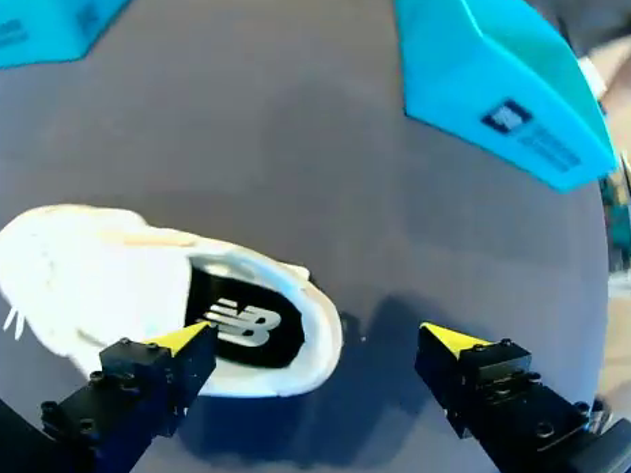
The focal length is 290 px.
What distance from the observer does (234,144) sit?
24.3 centimetres

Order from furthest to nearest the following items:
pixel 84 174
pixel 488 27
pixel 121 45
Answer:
pixel 488 27
pixel 121 45
pixel 84 174

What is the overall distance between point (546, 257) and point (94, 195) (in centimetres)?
57.3

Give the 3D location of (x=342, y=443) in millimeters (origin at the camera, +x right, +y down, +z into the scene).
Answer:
(25, 198, 220)

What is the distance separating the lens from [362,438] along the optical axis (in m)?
0.23

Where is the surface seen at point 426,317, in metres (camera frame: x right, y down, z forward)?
(0.110, 0.081, 0.263)

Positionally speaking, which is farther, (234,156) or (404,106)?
(404,106)

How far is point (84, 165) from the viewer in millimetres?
201

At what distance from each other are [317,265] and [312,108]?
6.17 inches

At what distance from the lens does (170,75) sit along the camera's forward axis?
0.24 meters

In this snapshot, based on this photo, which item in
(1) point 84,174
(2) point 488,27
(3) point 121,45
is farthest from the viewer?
(2) point 488,27

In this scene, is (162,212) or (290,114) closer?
(162,212)

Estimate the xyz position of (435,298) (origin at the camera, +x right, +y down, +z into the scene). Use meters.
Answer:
(0.122, 0.064, 0.269)

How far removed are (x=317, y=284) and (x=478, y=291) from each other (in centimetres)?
19.0

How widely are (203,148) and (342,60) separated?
0.20 meters

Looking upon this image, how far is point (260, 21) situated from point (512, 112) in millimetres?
318

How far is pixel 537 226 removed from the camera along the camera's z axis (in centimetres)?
33.8

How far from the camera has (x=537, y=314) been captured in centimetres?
31.2

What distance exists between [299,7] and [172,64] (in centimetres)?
19.3

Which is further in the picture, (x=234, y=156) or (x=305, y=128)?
(x=305, y=128)

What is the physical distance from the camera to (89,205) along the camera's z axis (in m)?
0.20

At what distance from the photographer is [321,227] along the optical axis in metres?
0.25

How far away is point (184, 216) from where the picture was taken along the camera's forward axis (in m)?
0.22
